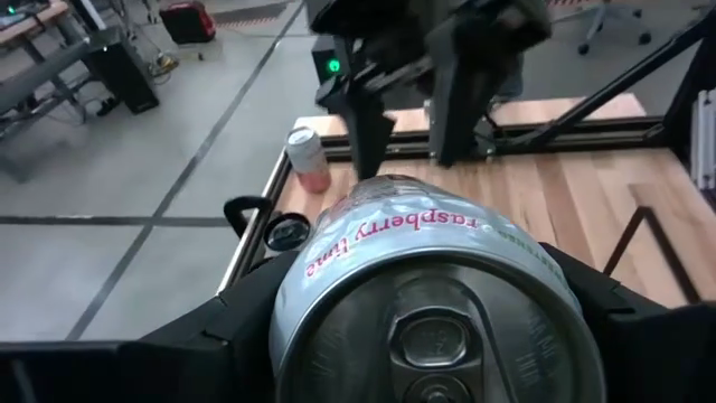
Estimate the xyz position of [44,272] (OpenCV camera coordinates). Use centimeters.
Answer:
(-180.3, 38.8, 204.3)

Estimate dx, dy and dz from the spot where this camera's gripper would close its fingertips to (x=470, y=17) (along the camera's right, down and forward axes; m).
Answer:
(0.049, -0.120, 0.084)

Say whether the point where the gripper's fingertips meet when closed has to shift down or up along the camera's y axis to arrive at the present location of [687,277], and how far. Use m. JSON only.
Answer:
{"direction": "down", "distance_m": 0.078}

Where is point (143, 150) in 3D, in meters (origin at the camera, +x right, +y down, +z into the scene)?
(-1.682, -0.418, 2.792)

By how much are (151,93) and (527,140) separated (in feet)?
11.389

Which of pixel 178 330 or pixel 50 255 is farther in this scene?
pixel 50 255

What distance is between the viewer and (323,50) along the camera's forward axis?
2.144 meters

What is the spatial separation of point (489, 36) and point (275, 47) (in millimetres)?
3977

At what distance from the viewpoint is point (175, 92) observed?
3437 millimetres

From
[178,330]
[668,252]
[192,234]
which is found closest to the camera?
[178,330]

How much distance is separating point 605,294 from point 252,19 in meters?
5.181

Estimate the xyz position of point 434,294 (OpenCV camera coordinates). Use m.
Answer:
(0.014, 0.017, 0.068)

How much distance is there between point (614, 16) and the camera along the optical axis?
2.725 metres

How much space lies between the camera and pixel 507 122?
0.763m

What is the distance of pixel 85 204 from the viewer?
243.9cm

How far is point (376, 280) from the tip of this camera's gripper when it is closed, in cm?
4.2

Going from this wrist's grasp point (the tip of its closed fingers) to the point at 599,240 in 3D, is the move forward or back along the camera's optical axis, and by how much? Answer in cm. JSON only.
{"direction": "forward", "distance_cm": 43.1}

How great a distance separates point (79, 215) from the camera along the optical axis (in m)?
2.360

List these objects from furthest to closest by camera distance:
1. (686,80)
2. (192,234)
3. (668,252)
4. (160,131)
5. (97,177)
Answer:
(160,131), (97,177), (192,234), (686,80), (668,252)

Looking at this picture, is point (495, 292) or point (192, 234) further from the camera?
point (192, 234)

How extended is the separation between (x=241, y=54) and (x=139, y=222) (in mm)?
2318

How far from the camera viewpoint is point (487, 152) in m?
0.702

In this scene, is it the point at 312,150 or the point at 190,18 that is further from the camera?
the point at 190,18

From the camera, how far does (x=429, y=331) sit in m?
0.069

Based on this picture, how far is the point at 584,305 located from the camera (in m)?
0.070

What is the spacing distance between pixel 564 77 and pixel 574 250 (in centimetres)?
221.5

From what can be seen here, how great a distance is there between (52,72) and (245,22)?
2.188m
